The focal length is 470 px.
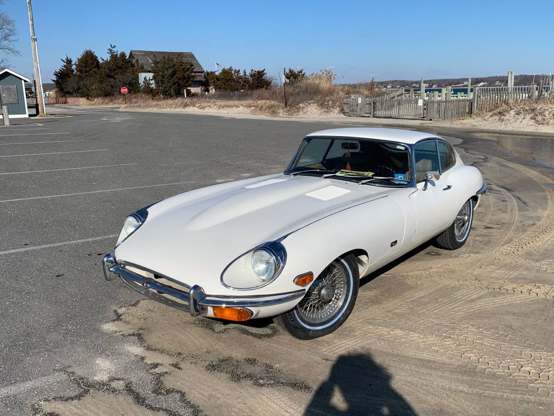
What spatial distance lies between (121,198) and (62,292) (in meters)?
3.77

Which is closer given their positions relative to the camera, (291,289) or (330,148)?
(291,289)

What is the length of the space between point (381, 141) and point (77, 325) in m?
3.25

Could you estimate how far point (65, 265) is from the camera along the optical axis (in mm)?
5006

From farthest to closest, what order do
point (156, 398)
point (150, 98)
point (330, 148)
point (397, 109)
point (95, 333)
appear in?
point (150, 98) → point (397, 109) → point (330, 148) → point (95, 333) → point (156, 398)

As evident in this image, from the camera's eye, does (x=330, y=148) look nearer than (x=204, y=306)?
No

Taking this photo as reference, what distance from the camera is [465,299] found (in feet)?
13.9

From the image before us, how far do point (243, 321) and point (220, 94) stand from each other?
165 feet

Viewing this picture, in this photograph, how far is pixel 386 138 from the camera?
4.82m

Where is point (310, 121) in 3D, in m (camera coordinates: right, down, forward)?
(2.03, -5.29, 29.21)

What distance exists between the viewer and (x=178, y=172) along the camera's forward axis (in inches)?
412

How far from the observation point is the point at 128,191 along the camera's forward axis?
8499mm

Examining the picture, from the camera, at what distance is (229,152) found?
13.7 meters

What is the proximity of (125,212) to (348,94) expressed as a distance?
33.1m

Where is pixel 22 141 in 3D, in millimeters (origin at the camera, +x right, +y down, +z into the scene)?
(-9017, -2359, 16598)

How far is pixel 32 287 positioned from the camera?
175 inches

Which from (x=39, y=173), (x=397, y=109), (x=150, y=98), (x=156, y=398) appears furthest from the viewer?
(x=150, y=98)

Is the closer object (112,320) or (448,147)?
(112,320)

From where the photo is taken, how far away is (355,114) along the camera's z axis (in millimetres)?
34045

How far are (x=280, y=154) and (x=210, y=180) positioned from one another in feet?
13.3

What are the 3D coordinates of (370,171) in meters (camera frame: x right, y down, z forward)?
(0.92, -0.36, 4.69)

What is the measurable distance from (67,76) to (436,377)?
80.9 m

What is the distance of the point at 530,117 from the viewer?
23969 mm
